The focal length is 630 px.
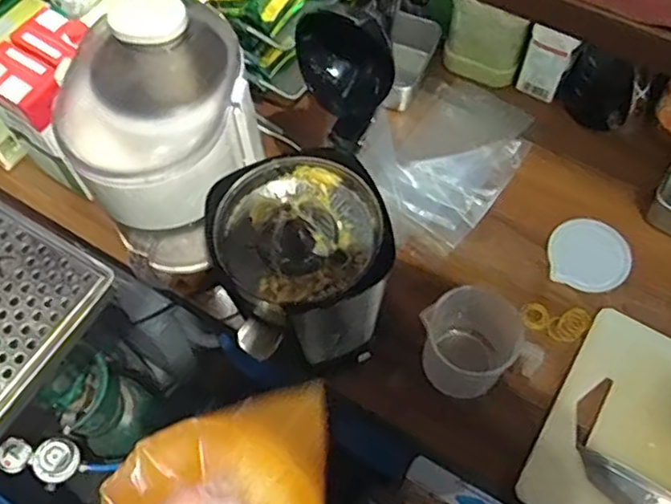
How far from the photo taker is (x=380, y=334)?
0.741 meters

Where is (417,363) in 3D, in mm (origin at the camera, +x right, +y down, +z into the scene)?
(96, 131, 736)

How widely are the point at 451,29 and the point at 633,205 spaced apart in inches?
13.82

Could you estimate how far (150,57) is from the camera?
651mm

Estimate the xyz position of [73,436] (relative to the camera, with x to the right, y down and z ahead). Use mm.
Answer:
(-382, 269, 920)

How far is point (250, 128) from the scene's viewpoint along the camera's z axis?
0.672 meters

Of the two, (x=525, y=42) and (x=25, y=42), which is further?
(x=525, y=42)

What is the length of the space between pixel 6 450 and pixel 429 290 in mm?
618

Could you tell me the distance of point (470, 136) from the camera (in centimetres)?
91.8

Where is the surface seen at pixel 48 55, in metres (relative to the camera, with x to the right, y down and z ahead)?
(-0.320, -0.219, 0.704)

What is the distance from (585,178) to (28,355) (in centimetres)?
70.1

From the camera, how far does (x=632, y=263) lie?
0.785 meters

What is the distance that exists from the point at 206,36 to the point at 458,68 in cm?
41.3

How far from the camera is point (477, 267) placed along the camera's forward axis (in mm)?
793

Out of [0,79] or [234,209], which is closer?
[234,209]

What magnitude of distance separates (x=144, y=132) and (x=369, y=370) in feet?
1.188

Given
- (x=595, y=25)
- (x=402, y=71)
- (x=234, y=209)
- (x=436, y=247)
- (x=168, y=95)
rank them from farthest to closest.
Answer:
1. (x=402, y=71)
2. (x=436, y=247)
3. (x=168, y=95)
4. (x=234, y=209)
5. (x=595, y=25)

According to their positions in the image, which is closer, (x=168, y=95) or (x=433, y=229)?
(x=168, y=95)

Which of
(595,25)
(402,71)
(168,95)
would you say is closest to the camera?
(595,25)

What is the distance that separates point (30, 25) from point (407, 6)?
1.665 ft

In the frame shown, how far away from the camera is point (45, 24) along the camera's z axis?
73.2 centimetres

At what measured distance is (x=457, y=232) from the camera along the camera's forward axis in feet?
2.701

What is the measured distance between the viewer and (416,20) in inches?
36.47
